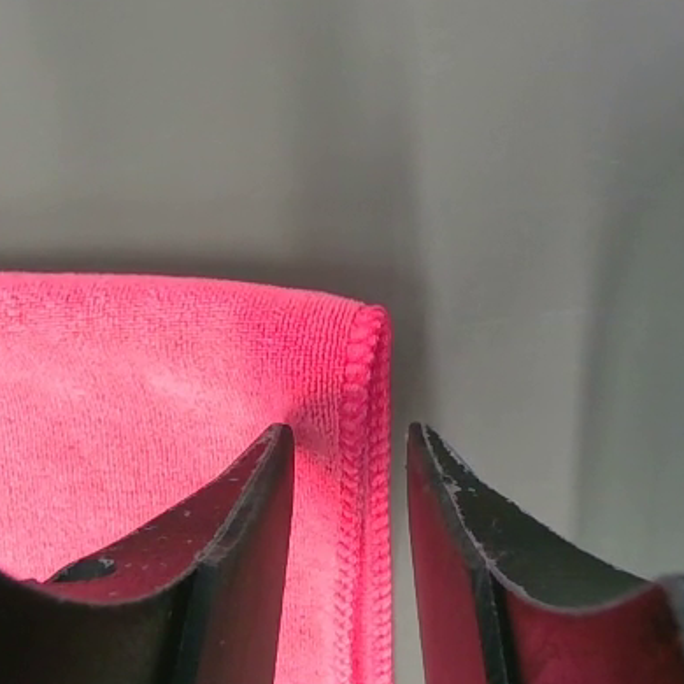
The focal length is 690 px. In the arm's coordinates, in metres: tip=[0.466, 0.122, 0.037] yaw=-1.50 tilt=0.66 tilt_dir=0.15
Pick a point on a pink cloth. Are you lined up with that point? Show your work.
Pink cloth: at (6, 421)
Spot straight below the gripper: (349, 437)
Offset right in the image ≈ -0.082 m
Offset up in the image ≈ -0.002 m
Image right, in the arm's axes = (cos(yaw), sin(yaw)) = (cos(-1.50), sin(-1.50)) = (0.071, -0.997)
Image up, in the arm's axes = (-sin(yaw), cos(yaw)) = (0.997, 0.071)
Move = offset right · image right + offset up · image up = -0.082 · (0.071, -0.997) + (-0.002) · (0.997, 0.071) = (-0.008, 0.082) m
Goal = tip + move = (0.466, 0.122) + (-0.008, 0.082) = (0.458, 0.204) m
Length of the move = √((-0.008)² + 0.082²) = 0.082 m
Lined up (within 0.02 m)? 0.082 ≥ 0.02, so no
